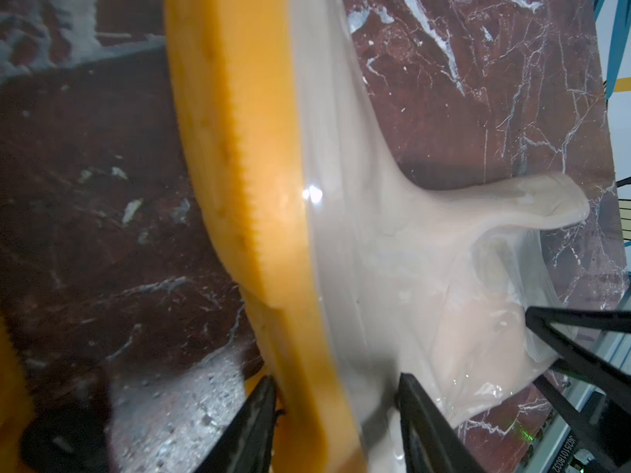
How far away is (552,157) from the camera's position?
9.86 inches

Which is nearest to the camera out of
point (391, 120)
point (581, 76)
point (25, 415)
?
point (25, 415)

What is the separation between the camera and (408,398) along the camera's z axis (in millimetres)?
81

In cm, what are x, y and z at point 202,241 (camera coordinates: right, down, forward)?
(-5.0, 0.2, 12.3)

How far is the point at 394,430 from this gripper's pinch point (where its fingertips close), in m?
0.03

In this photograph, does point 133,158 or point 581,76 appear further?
point 581,76

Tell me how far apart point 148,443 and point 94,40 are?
15.1 cm

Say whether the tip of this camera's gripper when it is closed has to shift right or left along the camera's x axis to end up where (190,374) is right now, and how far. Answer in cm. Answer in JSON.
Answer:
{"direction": "left", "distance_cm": 6.3}

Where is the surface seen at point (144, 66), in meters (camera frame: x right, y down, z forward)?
(-0.069, -0.065, 0.114)

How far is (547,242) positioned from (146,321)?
334mm

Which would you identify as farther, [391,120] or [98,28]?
[391,120]

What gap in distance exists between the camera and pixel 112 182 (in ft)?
0.36

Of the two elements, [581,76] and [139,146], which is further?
[581,76]

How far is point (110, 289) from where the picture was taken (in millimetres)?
111

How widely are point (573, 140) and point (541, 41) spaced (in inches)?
4.24

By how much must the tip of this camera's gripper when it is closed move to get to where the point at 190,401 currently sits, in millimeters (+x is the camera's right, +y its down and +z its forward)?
(-63, 19, 27)

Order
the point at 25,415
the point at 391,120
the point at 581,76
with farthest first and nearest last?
the point at 581,76, the point at 391,120, the point at 25,415

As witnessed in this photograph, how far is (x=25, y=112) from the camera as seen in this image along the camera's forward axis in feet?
0.33

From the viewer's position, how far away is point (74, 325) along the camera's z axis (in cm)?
10.7

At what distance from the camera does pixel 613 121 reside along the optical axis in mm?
342

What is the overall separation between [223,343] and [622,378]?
0.705 ft

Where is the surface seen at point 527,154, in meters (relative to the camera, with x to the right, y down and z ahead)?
(0.198, -0.072, 0.231)

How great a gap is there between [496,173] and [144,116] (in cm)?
24.4

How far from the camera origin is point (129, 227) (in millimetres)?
113

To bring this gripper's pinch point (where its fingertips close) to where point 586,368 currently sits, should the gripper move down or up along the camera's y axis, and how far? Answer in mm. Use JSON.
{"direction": "down", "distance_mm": 25}

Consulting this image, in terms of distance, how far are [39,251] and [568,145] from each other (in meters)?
0.42

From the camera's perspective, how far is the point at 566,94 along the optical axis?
26.1 cm
